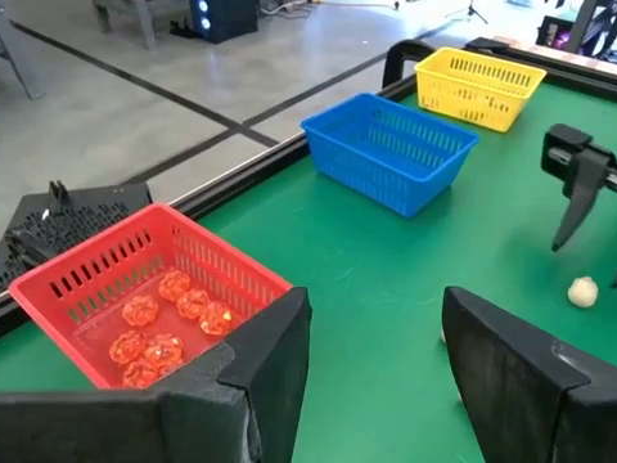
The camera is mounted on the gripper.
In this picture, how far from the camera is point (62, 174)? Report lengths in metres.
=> Around 1.696 metres
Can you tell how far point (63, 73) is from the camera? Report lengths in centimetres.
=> Around 243.1 centimetres
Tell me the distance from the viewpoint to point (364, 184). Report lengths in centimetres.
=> Around 42.5 centimetres
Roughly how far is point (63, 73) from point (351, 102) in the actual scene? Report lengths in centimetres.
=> Around 251.8 centimetres
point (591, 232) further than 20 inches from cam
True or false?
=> False
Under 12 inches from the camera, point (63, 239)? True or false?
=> False
